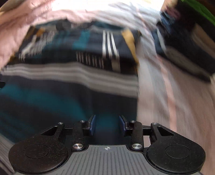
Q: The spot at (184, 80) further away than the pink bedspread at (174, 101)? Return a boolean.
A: true
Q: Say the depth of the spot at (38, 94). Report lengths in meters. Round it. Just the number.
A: 0.13
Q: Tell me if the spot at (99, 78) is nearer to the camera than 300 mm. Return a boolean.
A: true
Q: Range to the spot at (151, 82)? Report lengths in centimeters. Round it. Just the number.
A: 21
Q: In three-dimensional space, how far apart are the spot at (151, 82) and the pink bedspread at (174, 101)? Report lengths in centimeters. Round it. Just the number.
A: 8
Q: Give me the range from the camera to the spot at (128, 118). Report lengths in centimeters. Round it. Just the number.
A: 14
